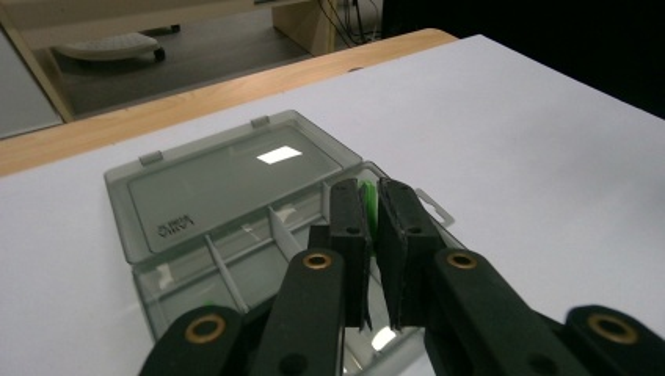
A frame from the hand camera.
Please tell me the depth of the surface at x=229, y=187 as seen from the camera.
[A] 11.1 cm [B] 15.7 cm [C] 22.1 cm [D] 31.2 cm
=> [D] 31.2 cm
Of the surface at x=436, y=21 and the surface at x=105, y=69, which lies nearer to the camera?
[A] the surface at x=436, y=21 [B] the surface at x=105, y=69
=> [A] the surface at x=436, y=21
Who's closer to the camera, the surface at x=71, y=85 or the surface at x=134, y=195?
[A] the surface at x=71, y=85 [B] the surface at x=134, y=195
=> [B] the surface at x=134, y=195
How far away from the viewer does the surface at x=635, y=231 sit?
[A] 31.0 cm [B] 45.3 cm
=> [A] 31.0 cm
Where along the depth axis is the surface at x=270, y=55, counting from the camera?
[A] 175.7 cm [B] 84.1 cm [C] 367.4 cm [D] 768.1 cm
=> [A] 175.7 cm
